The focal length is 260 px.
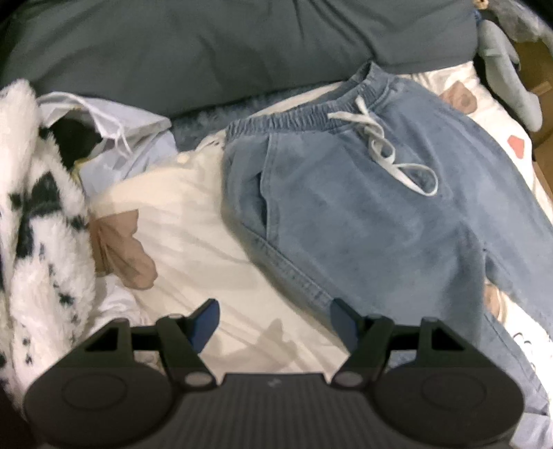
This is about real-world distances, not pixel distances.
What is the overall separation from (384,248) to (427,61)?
0.417 meters

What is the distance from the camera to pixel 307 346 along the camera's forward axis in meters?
0.244

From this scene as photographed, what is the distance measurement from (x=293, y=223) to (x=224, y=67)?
225 millimetres

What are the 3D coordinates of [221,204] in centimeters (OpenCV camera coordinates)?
(-5.9, -4.0, 28.2)

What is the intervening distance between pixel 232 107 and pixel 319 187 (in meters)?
0.194

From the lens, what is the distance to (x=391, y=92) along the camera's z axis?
1.123 feet

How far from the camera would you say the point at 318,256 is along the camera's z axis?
0.260 m

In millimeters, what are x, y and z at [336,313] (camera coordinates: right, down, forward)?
(32, 38, 125)

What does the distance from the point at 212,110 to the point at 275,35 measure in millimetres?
150

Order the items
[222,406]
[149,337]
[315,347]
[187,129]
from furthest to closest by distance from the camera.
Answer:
[187,129] > [315,347] > [149,337] > [222,406]

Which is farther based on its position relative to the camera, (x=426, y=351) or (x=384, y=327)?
(x=384, y=327)

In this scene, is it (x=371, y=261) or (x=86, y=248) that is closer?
(x=86, y=248)

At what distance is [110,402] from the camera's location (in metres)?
0.043

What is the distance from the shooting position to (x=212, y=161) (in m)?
0.300

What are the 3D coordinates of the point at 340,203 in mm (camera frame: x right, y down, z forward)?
(76, -41, 282)

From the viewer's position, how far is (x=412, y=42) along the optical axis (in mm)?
303

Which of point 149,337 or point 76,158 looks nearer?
point 149,337

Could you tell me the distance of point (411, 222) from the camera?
27.8 cm

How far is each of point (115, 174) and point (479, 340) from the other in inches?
19.67

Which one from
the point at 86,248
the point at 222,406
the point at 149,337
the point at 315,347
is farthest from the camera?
the point at 315,347

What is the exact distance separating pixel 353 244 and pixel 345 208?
1.67 inches

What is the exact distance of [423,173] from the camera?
29.7cm

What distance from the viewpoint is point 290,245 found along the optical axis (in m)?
0.259
